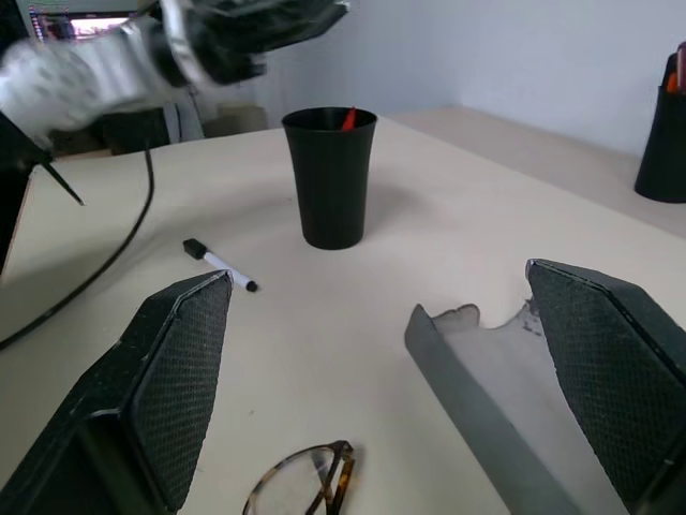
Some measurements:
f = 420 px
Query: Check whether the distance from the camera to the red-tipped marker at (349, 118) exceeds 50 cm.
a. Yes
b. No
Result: b
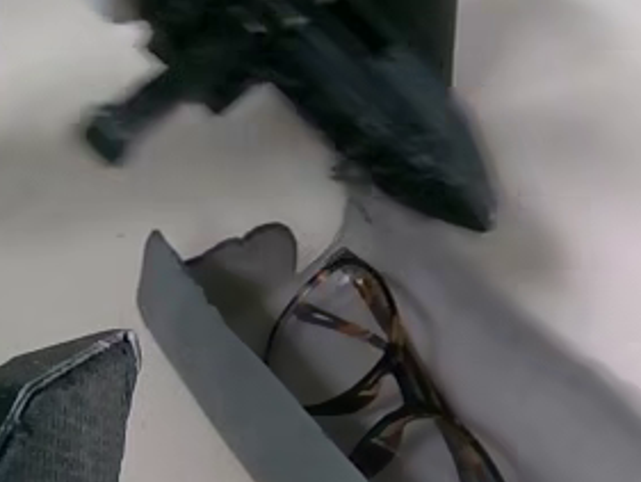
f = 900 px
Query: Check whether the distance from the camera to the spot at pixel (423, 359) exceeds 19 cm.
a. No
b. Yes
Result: b
